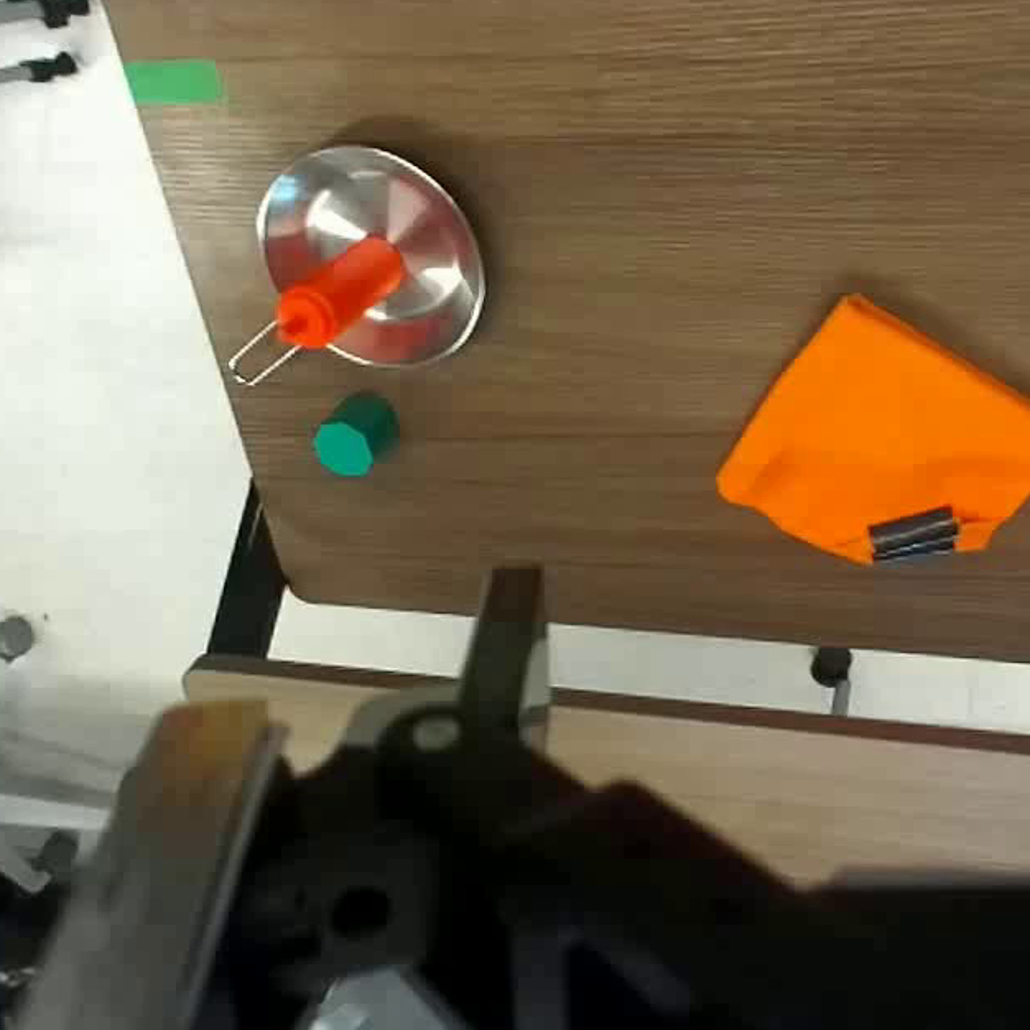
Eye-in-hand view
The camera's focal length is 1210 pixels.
**Not the length, the width: how wide is the orange towel, in cm? No need to be exact. Number only.**
15

**Along the viewing direction, how far away is the orange towel, in cm? No need to be exact. Number only.**
67

